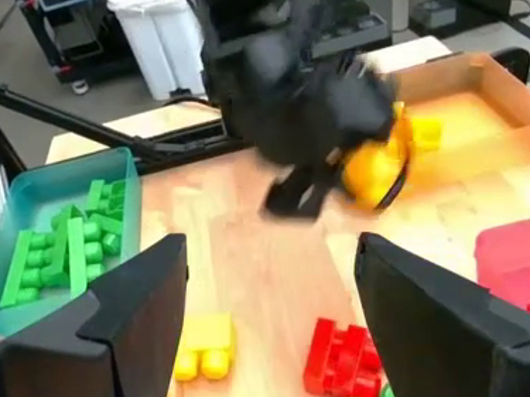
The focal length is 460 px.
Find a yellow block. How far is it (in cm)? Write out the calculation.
Location: (208, 329)
Endpoints: (204, 315), (204, 375)
Apparent size = 375 - 315 = 60 px
Real size: about 5.7 cm
Distance = focal length * real size / apparent size = 460 * 5.7 / 60 = 43.7 cm
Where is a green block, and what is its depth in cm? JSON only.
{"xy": [20, 256], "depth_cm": 60.4}
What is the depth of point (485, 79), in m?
0.66
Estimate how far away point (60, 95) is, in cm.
281.9
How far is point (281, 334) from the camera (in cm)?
47.6
